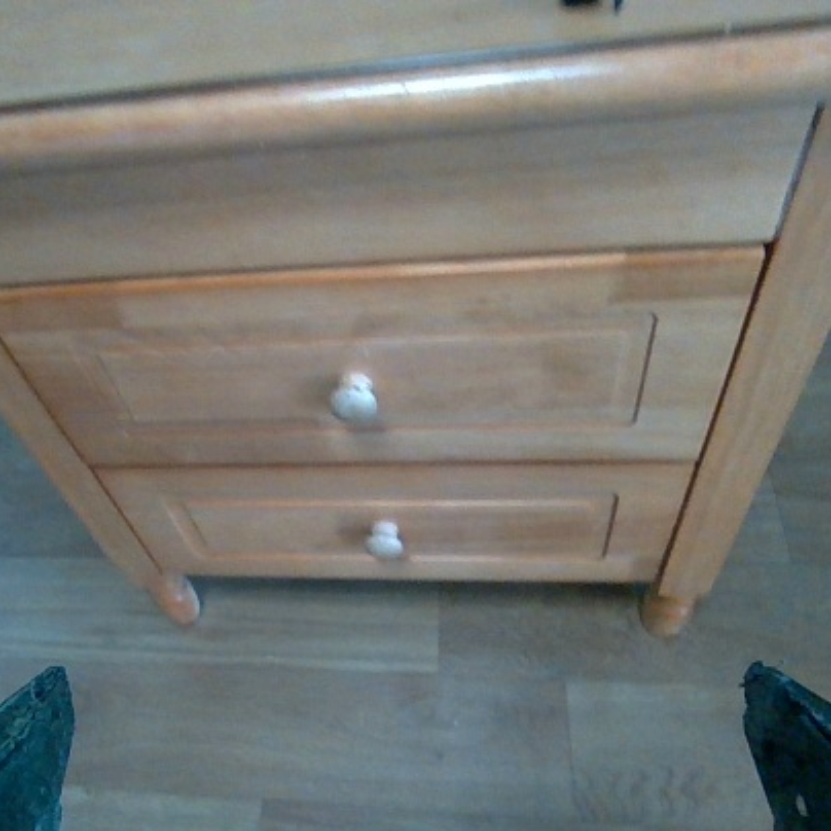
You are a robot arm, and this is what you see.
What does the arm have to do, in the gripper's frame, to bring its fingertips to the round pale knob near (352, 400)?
Right: 5 millimetres / down: 92 millimetres / forward: 308 millimetres.

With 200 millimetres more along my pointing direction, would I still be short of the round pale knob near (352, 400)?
Yes.

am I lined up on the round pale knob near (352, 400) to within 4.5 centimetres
No.

